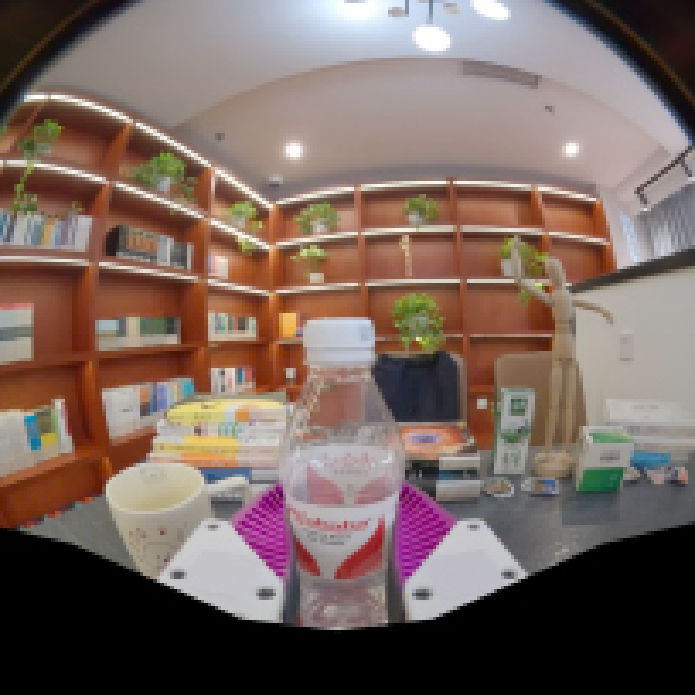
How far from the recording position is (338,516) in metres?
0.10

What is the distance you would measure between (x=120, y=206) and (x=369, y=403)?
189.6 centimetres

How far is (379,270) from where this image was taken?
2.42 meters

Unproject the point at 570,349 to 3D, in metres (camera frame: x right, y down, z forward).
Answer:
(0.326, -0.002, 0.343)

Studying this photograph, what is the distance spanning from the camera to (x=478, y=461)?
14.25 inches

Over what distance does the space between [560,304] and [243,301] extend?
2.45 meters

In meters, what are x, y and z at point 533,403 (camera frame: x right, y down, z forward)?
(0.269, 0.078, 0.364)

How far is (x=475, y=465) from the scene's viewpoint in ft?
1.19

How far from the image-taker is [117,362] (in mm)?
1252

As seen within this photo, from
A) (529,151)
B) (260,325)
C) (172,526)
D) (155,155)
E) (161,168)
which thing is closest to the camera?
(172,526)

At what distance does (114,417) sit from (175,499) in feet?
4.43

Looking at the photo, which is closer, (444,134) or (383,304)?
(444,134)

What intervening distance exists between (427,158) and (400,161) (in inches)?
9.10

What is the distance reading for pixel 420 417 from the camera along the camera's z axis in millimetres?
968

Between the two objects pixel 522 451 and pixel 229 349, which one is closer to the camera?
pixel 522 451

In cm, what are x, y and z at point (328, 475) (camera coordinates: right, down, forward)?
(-0.6, 4.5, 9.9)

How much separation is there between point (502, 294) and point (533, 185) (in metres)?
1.06

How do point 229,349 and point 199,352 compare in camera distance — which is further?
point 229,349

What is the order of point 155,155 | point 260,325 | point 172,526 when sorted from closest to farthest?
point 172,526
point 155,155
point 260,325

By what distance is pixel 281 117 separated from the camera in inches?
59.44

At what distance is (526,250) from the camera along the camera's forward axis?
1908mm

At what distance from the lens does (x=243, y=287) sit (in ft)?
7.03

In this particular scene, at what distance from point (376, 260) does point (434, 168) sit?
99.1 centimetres
